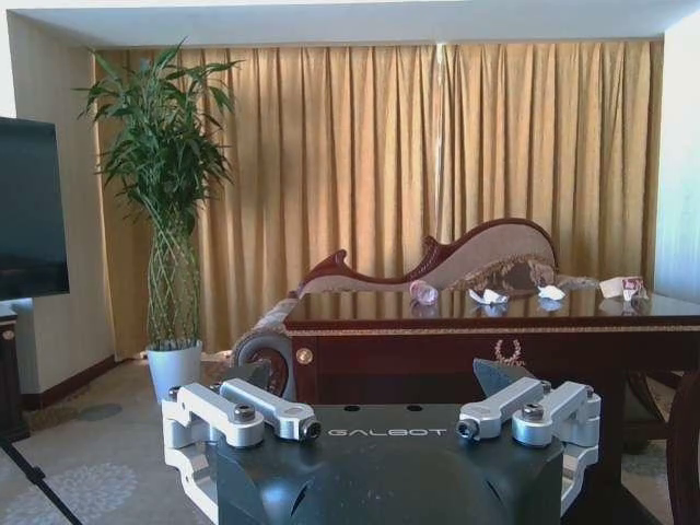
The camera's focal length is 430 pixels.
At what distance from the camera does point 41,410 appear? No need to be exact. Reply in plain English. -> I'd estimate 8ft.
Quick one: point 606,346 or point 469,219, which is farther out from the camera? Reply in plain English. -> That's point 469,219.
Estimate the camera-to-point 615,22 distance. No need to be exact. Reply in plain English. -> Its depth is about 9ft.
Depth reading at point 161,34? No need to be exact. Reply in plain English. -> Somewhere near 9ft.
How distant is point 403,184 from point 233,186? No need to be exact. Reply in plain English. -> Around 4ft.
